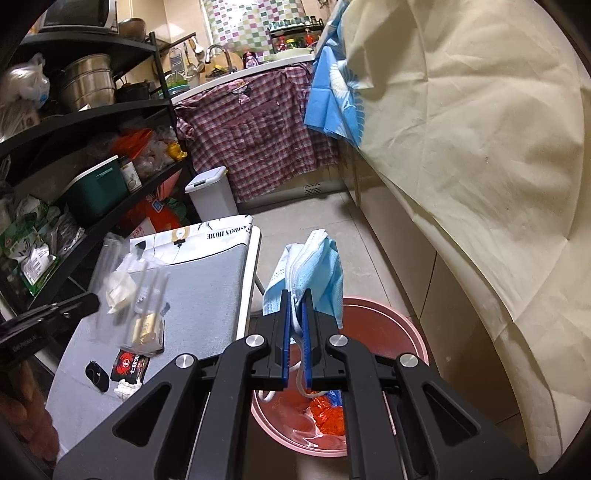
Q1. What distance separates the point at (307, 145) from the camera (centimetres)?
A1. about 110.4 cm

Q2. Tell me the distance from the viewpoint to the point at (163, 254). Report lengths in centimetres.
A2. about 53.7 cm

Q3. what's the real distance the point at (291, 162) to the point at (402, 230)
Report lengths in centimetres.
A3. about 84.1 cm

